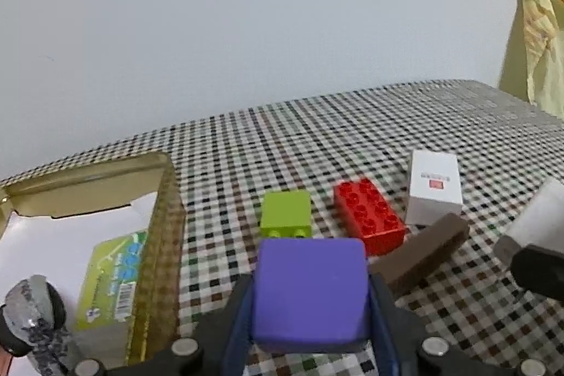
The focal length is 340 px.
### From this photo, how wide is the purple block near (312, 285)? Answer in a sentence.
The breadth of the purple block near (312, 285) is about 3.5 cm.

